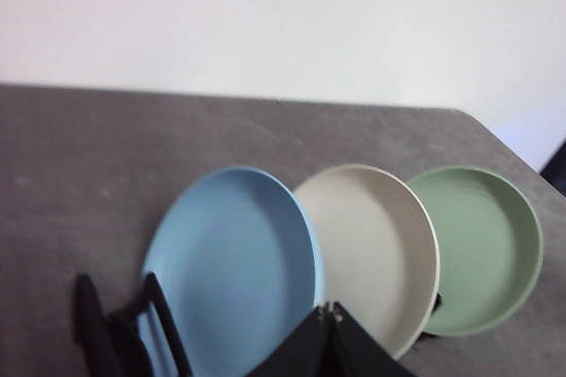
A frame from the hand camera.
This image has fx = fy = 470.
How far forward, along the gripper's axis, is the blue plate located at (234,258) from the tips of the jaws?
A: 16.1 centimeters
B: 25.2 centimeters
C: 6.6 centimeters
D: 10.3 centimeters
B

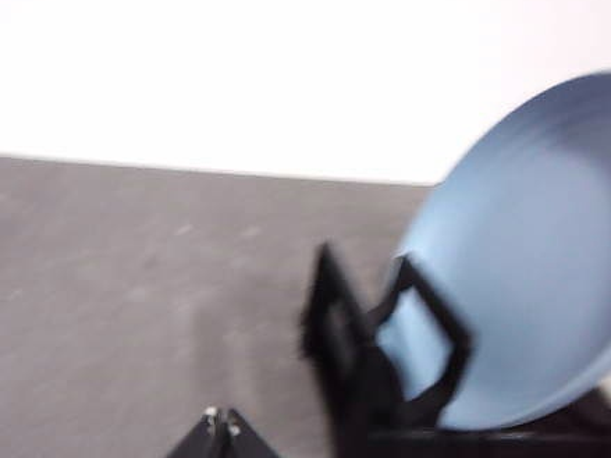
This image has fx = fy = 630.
How far forward, along the gripper's axis, is the blue plate located at (535,238) from the tips of the jaws?
A: 16.0 centimeters
B: 23.7 centimeters
B

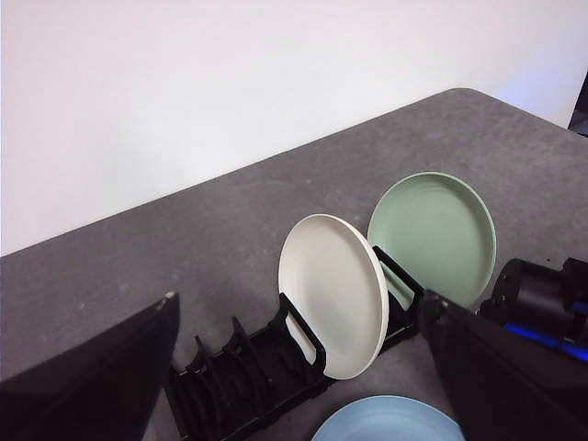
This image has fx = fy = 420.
How far forward, along the gripper's axis, is the rack located at (235,390) from the tips of the jaws?
A: 30.4 centimeters
B: 54.4 centimeters
A

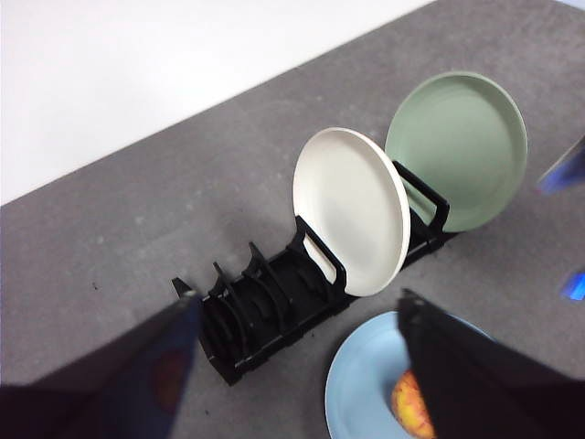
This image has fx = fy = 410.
How far forward, along the gripper's axis, is the apple located at (409,409) from the tips of the jaws?
A: 18.0 centimeters
B: 25.3 centimeters
A

